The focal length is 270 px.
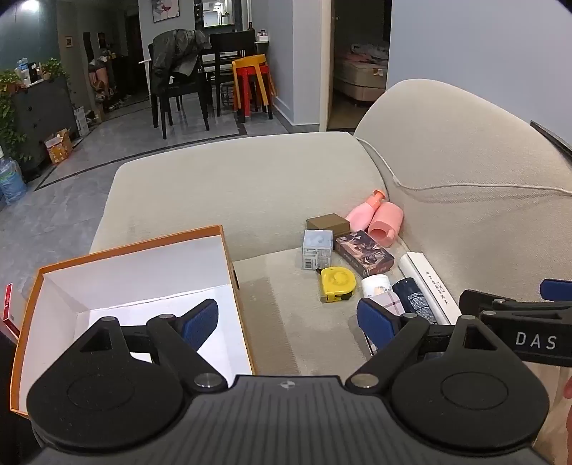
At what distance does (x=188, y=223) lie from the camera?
0.46 m

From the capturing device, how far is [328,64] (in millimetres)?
1581

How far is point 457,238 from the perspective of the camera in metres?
0.37

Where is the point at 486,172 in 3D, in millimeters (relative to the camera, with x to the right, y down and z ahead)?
(291, -111, 320)

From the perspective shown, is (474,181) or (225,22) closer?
(474,181)

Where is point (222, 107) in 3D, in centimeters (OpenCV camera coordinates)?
(-77.1, -145.4, 247.7)

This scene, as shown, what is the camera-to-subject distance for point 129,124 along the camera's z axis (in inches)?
99.53

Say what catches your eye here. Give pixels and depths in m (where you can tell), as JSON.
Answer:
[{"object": "open orange box", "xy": [228, 264]}, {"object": "armrest", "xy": [232, 179], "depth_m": 0.484}]

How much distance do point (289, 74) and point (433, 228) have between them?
1807 millimetres

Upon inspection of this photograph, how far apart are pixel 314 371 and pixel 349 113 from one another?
2.55m

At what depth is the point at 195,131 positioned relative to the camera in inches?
80.13

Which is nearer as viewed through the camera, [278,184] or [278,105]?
[278,184]

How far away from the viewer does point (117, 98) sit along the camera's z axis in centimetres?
363.8

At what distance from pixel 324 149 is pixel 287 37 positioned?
1.65m

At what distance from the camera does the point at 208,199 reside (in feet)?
1.54

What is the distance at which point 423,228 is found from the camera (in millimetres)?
437

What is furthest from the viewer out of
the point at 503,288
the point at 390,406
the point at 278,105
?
the point at 278,105

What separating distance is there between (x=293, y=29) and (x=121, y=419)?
203.6 cm
